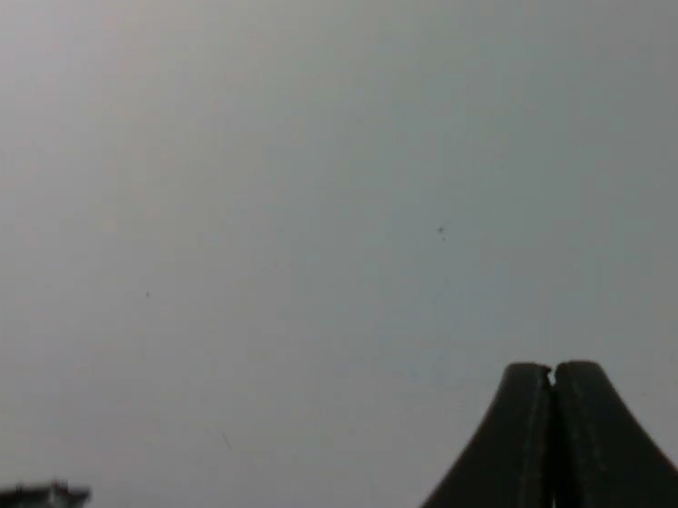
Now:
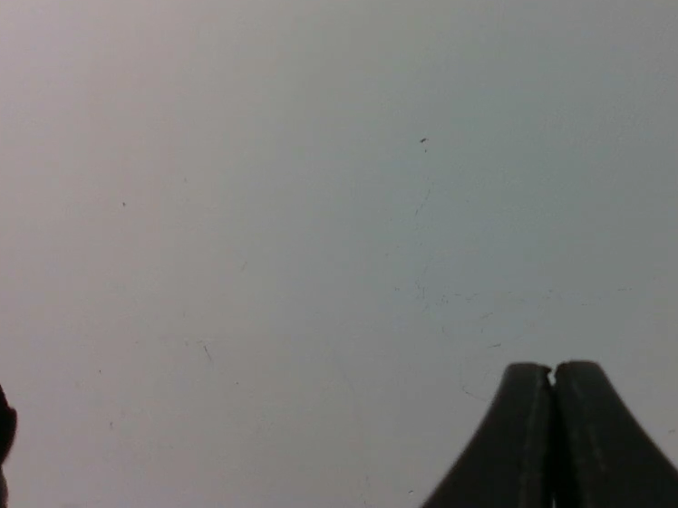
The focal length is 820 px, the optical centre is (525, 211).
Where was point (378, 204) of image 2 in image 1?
[401, 303]
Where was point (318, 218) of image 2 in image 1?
[342, 317]
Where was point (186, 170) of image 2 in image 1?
[216, 271]
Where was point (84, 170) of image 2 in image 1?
[118, 271]
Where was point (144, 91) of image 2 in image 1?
[179, 195]
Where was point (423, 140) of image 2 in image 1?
[446, 241]
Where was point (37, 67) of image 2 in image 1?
[78, 173]
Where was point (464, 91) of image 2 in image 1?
[485, 193]
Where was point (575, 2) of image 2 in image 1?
[591, 109]
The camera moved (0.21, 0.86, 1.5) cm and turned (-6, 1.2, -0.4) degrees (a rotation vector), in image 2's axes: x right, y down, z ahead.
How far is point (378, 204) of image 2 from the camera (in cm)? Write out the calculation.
Same point in image 1: (401, 303)
Lens distortion: small
With the camera's turn undone = (401, 303) rotated by (6, -1.2, 0.4) degrees = (384, 216)
Disparity in y = 216 - 204 = 12 px
Pixels from centre = 216 - 211 = 5 px
Depth = (focal length · move down - pixels from centre · move ahead) / disparity = (820 · 0.86 - 5 · 1.5) / 12 = (705.2 - 7.5) / 12 = 697.7 / 12 = 58.1 cm
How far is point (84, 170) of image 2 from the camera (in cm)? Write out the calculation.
Same point in image 1: (118, 271)
Lens distortion: small
With the camera's turn undone = (118, 271) rotated by (6, -1.2, 0.4) degrees = (97, 182)
Disparity in x = 97 - 84 = 13 px
Pixels from centre = 97 - 525 = -428 px
Depth = (focal length · move right - pixels from centre · move ahead) / disparity = (820 · 0.21 - (-428) · 1.5) / 13 = (172.2 - (-642)) / 13 = 814.2 / 13 = 62.6 cm
